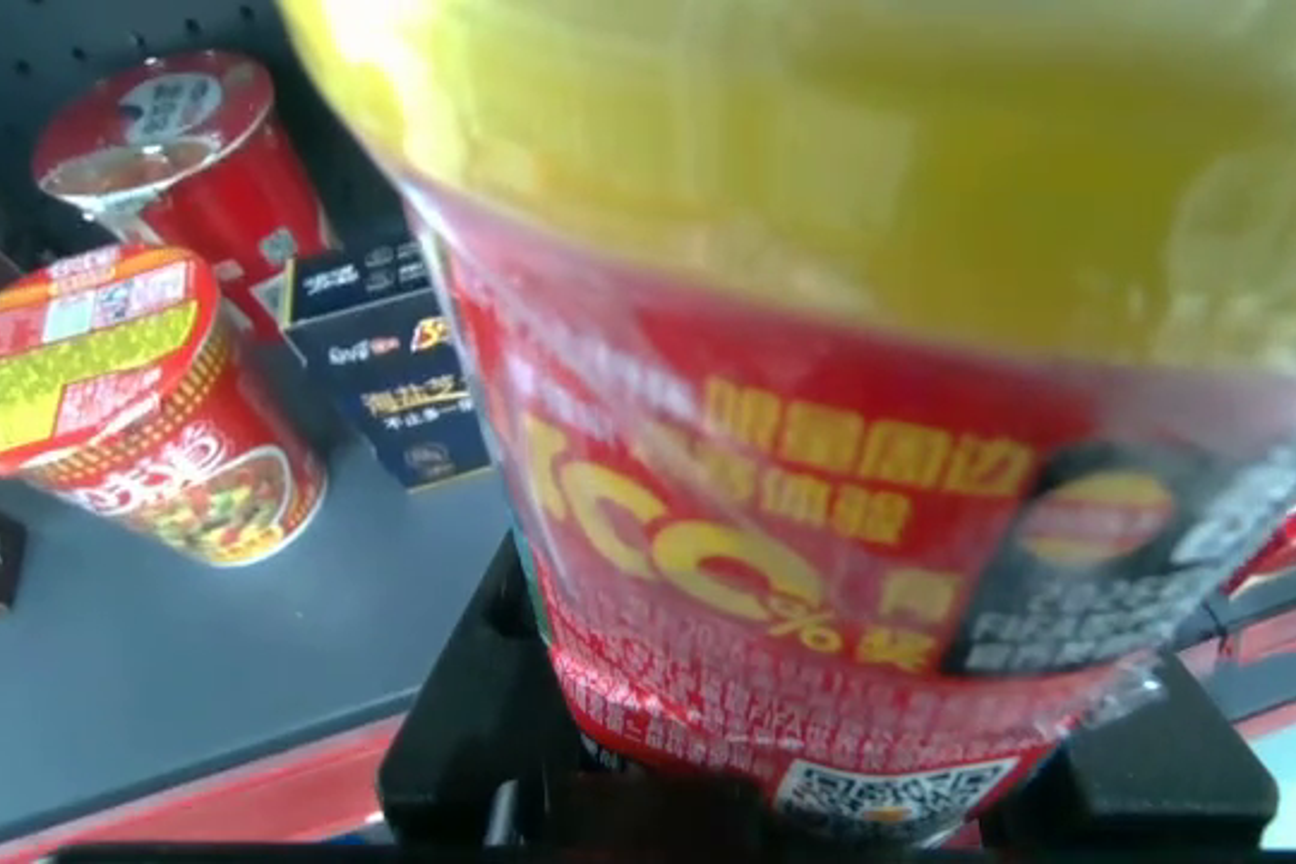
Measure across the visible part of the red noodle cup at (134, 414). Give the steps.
Physical span ≈ 9.1 cm
Opposite edges: (97, 513), (195, 255)
Span in the image = √((195 - 97)² + (513 - 255)²) = 276 px
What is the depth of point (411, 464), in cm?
31.5
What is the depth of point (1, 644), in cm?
30.9
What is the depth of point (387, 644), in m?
0.299
